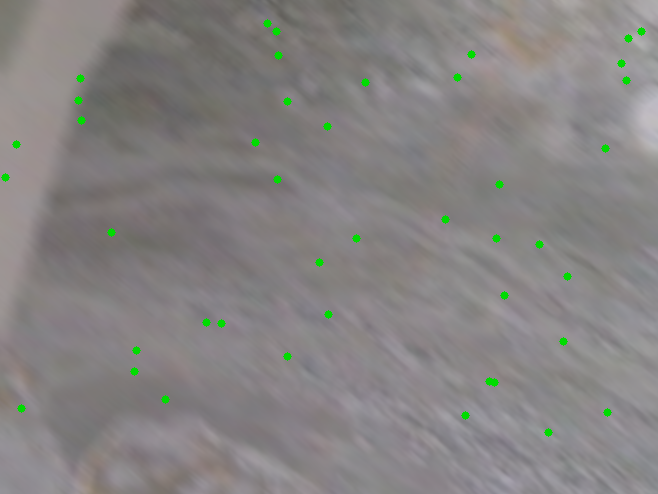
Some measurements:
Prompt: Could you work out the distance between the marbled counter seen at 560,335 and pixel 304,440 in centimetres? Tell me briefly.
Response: Just about 4.3cm.

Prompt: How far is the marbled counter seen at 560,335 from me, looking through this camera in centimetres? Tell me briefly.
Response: Its depth is about 13.6cm.

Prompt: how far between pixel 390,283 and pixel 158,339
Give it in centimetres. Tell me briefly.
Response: It's about 3.6cm.

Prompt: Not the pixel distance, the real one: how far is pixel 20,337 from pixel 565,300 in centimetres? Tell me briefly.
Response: 8.3cm

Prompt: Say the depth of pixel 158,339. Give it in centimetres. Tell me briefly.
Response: The camera is 12.6cm from pixel 158,339.

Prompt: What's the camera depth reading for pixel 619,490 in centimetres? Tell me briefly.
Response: 14.0cm from the camera.

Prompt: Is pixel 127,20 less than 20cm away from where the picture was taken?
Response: Yep

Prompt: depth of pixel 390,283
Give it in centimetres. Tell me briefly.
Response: Looks like 13.1cm.

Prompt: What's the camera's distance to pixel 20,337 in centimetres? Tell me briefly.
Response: It's 12.3cm away.

